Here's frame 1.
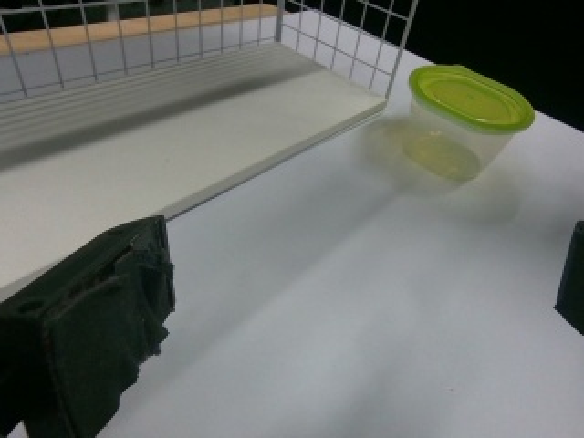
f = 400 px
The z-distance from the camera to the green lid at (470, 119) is 276 millimetres.
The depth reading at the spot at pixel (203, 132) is 300 millimetres.
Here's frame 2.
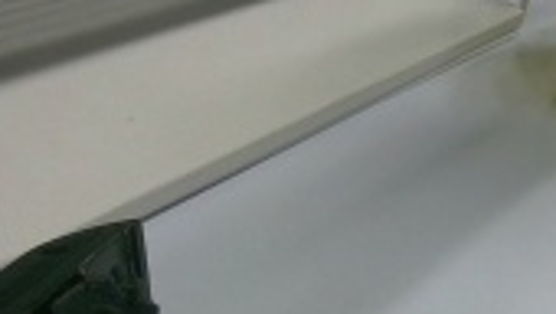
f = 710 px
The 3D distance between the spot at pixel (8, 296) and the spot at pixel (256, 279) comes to 169 millimetres.
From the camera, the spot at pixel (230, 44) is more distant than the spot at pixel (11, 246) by 99 millimetres.
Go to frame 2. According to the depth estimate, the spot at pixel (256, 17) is 349 millimetres from the camera.
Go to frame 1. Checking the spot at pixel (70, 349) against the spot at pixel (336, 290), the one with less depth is the spot at pixel (70, 349).
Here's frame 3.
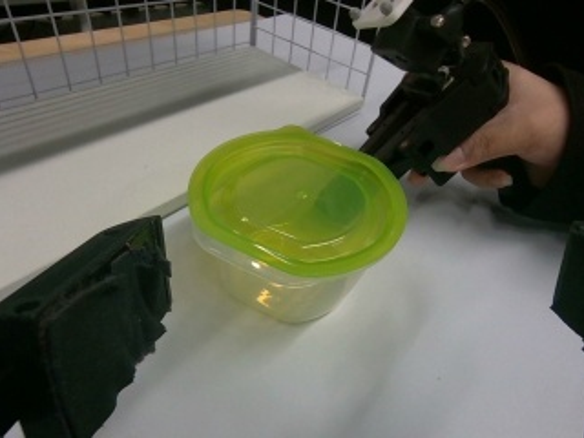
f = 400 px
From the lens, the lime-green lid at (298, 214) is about 210 millimetres away.
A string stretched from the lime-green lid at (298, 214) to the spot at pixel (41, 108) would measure 224 millimetres.
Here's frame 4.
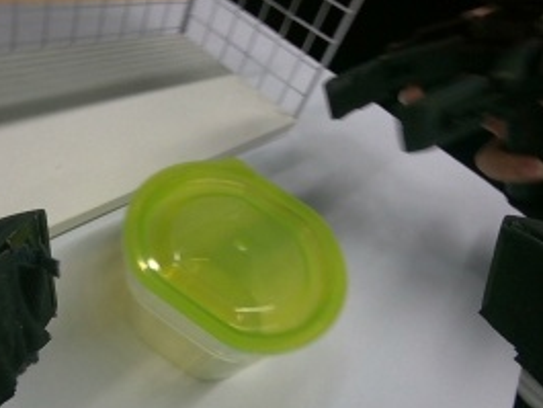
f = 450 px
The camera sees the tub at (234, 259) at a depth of 214 millimetres.
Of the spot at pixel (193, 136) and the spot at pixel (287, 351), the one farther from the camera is the spot at pixel (193, 136).
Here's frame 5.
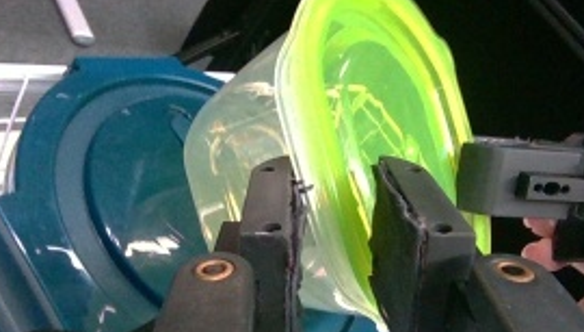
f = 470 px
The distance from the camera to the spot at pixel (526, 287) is 66 millimetres.
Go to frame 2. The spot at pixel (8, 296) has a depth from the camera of 75 millimetres.
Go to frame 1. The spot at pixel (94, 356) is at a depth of 66 millimetres.
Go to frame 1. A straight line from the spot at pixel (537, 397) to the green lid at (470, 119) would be 185 millimetres long.
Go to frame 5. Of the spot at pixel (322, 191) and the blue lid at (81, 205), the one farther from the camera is the blue lid at (81, 205).
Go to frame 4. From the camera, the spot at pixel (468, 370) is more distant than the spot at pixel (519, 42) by 57 millimetres.
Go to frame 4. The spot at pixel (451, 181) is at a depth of 488 millimetres.
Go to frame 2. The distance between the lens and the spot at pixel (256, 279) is 241 millimetres.
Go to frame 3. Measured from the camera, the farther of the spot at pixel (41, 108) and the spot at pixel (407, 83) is the spot at pixel (41, 108).
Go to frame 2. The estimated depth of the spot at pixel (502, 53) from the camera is 374 millimetres.
